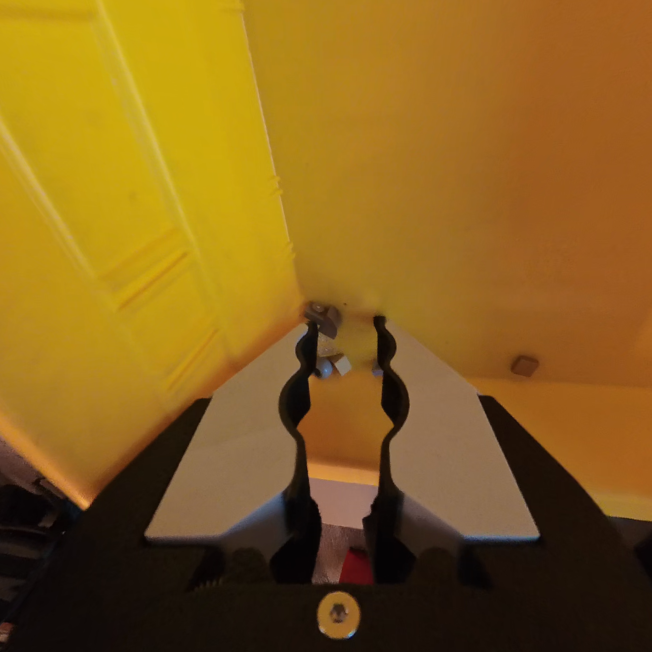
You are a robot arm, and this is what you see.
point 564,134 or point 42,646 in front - point 42,646
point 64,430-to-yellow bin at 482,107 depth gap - 3.4 centimetres
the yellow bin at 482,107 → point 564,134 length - 2.4 centimetres
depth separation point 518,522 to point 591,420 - 7.3 centimetres
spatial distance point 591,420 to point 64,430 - 16.5 centimetres
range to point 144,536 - 6.3 centimetres
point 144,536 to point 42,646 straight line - 1.7 centimetres
